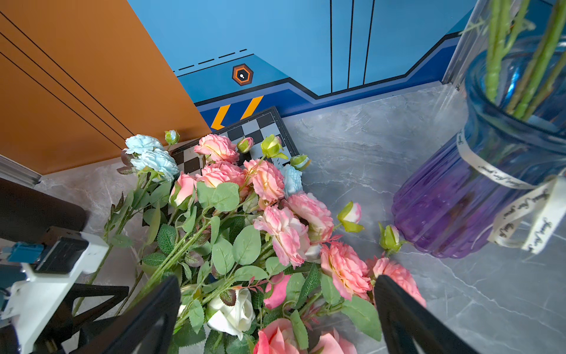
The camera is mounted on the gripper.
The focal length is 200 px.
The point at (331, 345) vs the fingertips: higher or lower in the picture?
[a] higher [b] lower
[b] lower
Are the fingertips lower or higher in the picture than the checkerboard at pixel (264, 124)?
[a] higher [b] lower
[b] lower
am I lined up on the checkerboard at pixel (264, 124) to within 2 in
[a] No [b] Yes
[b] Yes
